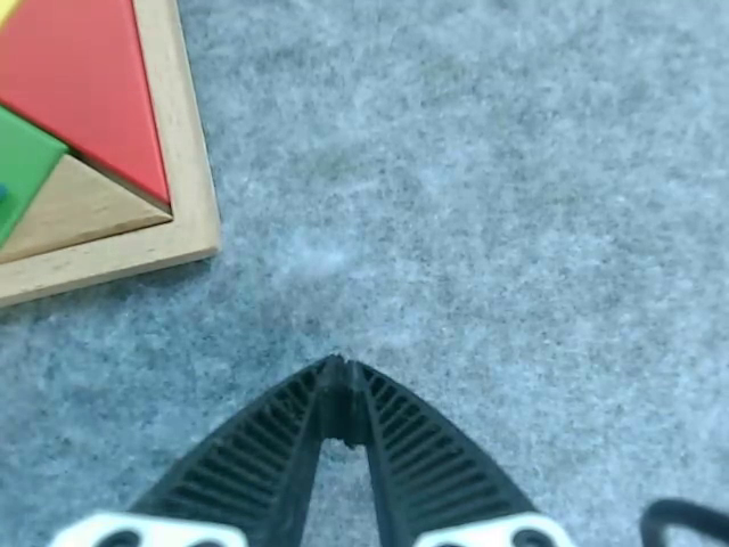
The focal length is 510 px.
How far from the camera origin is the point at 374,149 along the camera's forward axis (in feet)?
0.471

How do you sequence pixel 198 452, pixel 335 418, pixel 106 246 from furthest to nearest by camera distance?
pixel 106 246, pixel 335 418, pixel 198 452

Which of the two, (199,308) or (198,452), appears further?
(199,308)

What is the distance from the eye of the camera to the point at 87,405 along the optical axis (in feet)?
0.446

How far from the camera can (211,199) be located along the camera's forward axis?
0.458 feet

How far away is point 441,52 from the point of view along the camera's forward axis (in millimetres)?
147

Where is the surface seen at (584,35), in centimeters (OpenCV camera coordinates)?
(5.9, -6.7, 14.6)

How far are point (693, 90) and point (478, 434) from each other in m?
0.111

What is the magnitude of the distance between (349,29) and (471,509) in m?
0.129

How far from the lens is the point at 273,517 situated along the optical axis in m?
0.078

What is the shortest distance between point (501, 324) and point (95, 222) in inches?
4.31

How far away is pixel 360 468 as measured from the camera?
131mm

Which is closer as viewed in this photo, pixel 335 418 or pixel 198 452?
pixel 198 452

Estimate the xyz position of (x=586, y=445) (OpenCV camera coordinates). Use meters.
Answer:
(0.053, 0.043, 0.130)

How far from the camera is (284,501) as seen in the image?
8.3 cm

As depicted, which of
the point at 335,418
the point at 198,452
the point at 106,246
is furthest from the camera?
the point at 106,246

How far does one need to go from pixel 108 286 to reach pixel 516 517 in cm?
11.8

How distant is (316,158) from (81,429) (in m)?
0.095

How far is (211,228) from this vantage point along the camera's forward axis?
0.134 metres

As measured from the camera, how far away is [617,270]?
136 mm

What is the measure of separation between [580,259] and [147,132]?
0.120 m

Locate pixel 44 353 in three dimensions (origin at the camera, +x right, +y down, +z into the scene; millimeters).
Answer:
(-89, 21, 138)
